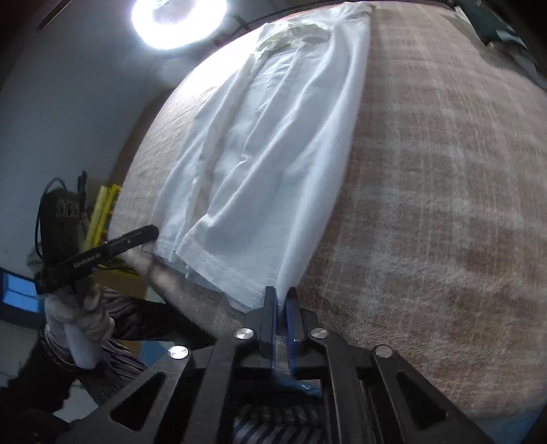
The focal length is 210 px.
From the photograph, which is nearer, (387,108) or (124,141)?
(387,108)

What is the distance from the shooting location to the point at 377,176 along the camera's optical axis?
11.5cm

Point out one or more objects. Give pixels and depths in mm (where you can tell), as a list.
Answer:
- ring light (178, 20)
- beige checked blanket (444, 204): 89 mm

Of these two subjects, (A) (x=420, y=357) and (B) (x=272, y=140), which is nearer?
(A) (x=420, y=357)

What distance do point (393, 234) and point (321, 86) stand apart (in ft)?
0.40

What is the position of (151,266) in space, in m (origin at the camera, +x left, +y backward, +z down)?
(0.147, -0.219, 0.038)

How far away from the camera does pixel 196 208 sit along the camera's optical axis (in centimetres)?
16.4

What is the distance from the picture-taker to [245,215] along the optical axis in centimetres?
13.1

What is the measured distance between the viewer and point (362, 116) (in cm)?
13.2

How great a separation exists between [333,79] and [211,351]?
0.634 feet

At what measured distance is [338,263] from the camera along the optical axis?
11.3 cm

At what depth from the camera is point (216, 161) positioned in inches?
7.04

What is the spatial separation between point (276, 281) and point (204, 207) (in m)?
0.09

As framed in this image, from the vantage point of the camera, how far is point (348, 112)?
0.358 feet

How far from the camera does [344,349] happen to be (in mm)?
63

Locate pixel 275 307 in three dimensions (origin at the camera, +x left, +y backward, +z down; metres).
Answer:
(-0.001, -0.093, 0.034)

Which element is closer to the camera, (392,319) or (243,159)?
(392,319)

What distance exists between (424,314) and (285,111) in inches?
6.69
